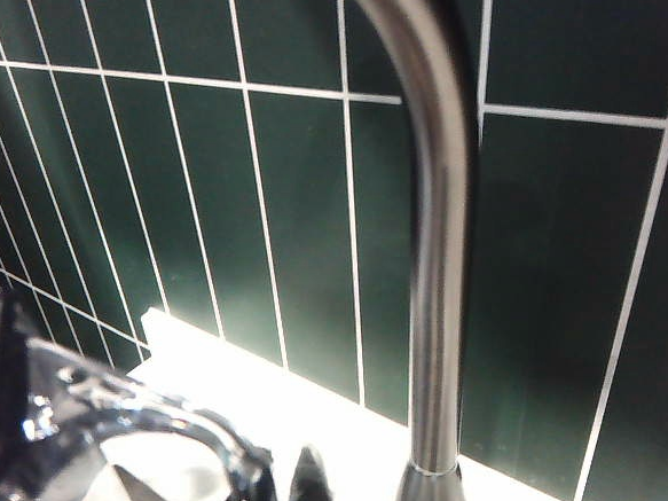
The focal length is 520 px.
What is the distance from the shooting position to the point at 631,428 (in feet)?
0.905

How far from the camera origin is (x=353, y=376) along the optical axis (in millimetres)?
393

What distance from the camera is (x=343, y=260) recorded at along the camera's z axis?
0.346m

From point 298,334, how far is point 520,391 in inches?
6.82

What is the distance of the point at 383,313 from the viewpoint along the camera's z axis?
1.136 ft

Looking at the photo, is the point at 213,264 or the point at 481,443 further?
the point at 213,264

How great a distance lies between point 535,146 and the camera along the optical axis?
24.1cm

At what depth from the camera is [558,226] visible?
0.825 ft

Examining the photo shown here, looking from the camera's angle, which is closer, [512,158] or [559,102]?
[559,102]

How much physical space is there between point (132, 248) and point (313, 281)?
22.7 centimetres

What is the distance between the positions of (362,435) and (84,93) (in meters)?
0.359

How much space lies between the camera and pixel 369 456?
401 mm

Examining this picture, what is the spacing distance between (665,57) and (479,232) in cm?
11.2

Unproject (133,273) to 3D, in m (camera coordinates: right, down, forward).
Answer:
(-0.203, 0.023, 0.528)

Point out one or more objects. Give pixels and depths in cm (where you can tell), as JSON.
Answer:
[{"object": "pipe", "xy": [434, 268], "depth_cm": 19.5}, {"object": "mug", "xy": [108, 439]}]

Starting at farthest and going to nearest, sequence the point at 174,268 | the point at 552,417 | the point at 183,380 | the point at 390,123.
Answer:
the point at 183,380, the point at 174,268, the point at 552,417, the point at 390,123

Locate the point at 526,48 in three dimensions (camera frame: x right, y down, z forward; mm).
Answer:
(83, -87, 226)

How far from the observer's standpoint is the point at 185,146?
1.285ft
